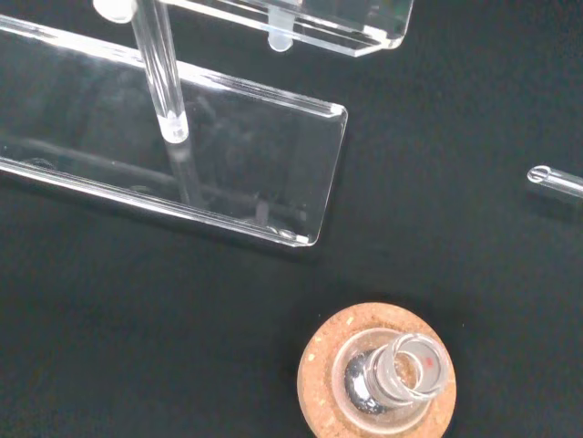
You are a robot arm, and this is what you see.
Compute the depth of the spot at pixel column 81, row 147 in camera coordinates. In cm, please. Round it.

33

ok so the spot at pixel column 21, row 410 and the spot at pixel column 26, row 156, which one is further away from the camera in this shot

spot at pixel column 26, row 156

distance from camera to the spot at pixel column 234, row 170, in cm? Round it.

33

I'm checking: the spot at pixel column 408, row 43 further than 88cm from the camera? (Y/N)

N

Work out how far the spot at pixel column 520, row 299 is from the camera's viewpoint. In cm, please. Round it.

33

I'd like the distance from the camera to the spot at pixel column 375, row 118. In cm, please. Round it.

36

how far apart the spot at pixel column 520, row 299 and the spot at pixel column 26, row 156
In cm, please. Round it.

30

